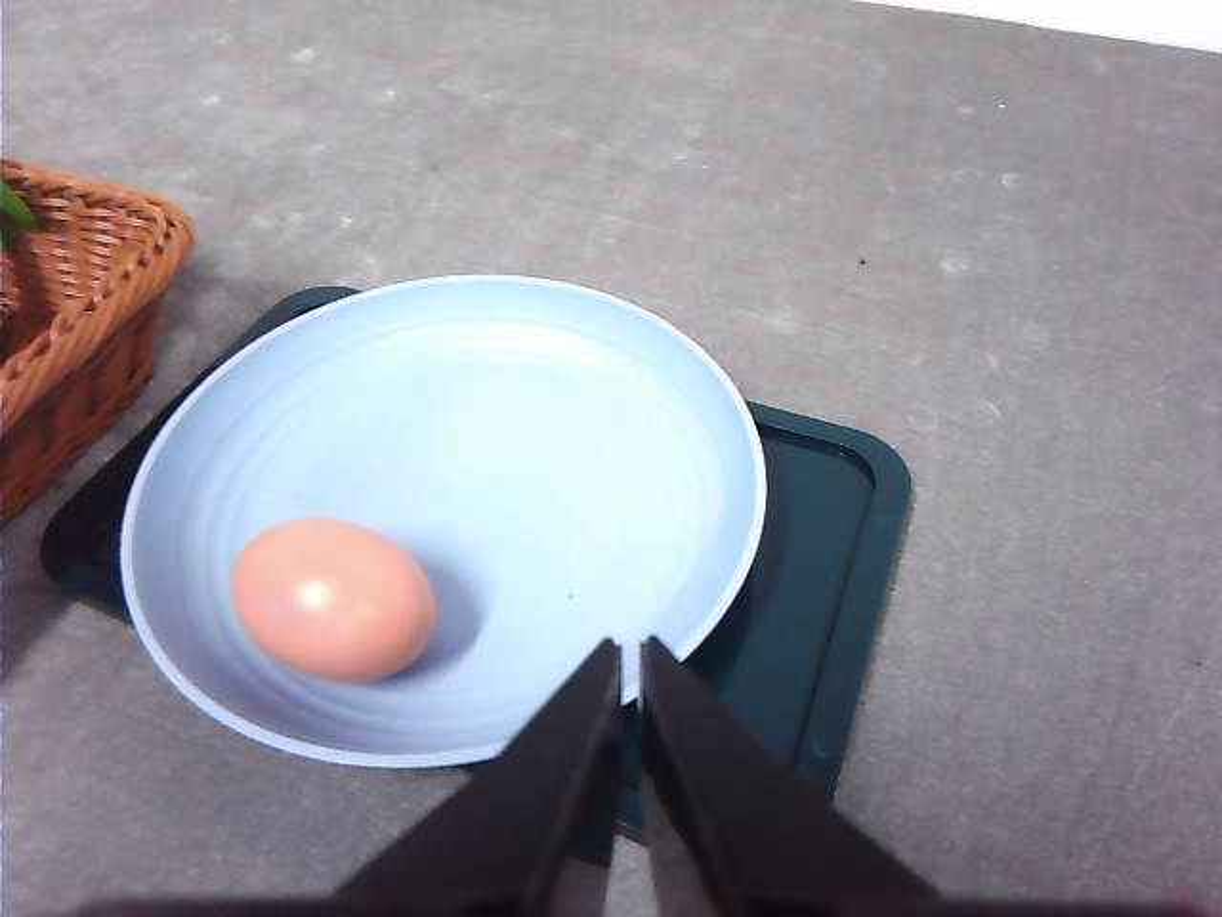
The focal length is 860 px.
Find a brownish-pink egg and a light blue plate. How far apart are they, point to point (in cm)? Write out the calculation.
Brownish-pink egg: pixel (333, 600), depth ≈ 22.7 cm
Light blue plate: pixel (562, 457), depth ≈ 31.0 cm
Difference in the image plane ≈ 6.5 cm
Depth difference = 31.0 - 22.7 = 8.3 cm
Straight-line distance = √(difference in the image plane² + depth difference²) = √(6.5² + 8.3²) = 10.5 cm
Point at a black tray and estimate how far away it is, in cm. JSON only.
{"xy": [787, 654], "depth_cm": 26.3}
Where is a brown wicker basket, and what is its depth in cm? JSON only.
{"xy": [100, 352], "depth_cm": 29.5}
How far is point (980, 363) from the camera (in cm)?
35.1
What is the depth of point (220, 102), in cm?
49.8
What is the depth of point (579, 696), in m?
0.10
